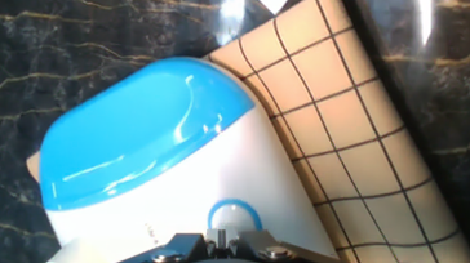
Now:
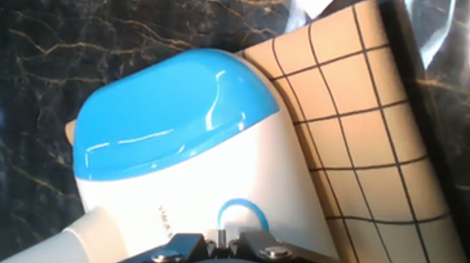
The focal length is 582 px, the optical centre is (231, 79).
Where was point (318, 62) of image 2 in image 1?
[288, 53]
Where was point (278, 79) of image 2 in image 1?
[248, 77]
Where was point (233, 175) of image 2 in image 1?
[218, 178]
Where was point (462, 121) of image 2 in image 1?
[431, 90]
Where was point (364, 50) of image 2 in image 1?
[332, 35]
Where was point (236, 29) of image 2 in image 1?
[198, 35]
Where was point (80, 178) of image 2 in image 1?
[50, 210]
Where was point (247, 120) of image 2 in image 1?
[223, 121]
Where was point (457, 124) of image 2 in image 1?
[426, 93]
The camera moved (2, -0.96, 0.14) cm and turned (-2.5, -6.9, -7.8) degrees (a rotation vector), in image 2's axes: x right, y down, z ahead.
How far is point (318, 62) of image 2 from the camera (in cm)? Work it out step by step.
Same point in image 1: (288, 53)
Lens distortion: small
With the camera's turn undone = (288, 53) rotated by (2.5, 6.9, 7.8) degrees = (365, 40)
Disparity in x = 365 - 318 = 47 px
Pixels from centre = 365 - 231 = 134 px
Depth = (focal length · move right - pixels from centre · move ahead) / disparity = (582 · 2 - 134 · 0.14) / 47 = (1164 - 18.76) / 47 = 1145.24 / 47 = 24.4 cm
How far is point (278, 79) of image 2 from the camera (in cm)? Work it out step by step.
Same point in image 1: (248, 77)
Lens distortion: small
With the camera's turn undone = (248, 77) rotated by (2.5, 6.9, 7.8) degrees = (320, 59)
Disparity in x = 320 - 278 = 42 px
Pixels from centre = 320 - 231 = 89 px
Depth = (focal length · move right - pixels from centre · move ahead) / disparity = (582 · 2 - 89 · 0.14) / 42 = (1164 - 12.46) / 42 = 1151.54 / 42 = 27.4 cm
